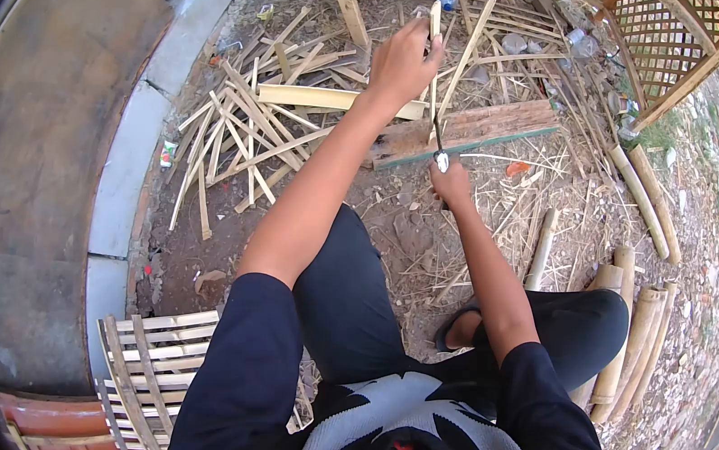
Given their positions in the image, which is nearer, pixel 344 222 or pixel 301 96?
pixel 344 222

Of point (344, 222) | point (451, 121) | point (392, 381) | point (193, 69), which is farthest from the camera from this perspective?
point (193, 69)

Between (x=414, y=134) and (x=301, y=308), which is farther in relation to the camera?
(x=414, y=134)

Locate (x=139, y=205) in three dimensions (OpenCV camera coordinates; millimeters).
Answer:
(-814, -63, 786)

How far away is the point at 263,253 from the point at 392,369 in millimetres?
296

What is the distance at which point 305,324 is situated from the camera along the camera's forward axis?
1.271 ft

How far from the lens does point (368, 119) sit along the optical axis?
30.6cm

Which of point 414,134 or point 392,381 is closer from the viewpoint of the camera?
point 392,381

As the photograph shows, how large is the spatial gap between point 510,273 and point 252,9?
1.401m

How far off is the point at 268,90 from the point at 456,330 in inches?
35.09

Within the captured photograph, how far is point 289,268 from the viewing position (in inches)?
11.76

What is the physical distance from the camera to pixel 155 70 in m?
0.668

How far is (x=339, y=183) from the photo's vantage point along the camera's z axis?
0.314 metres

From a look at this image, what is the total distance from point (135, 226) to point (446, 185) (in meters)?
1.047

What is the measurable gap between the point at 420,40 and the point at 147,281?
112.4 centimetres

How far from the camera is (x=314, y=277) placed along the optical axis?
0.346 m

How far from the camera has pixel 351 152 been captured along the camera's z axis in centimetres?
30.9

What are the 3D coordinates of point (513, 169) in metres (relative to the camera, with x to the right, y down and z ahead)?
(0.490, -0.175, 0.773)

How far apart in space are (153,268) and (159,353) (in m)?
0.373

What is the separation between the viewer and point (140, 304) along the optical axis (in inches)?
32.30

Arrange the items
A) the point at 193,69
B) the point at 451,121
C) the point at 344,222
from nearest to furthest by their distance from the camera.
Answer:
the point at 344,222 → the point at 451,121 → the point at 193,69

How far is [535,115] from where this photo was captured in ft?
2.361

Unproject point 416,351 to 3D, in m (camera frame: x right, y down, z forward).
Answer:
(0.159, 0.357, 0.714)
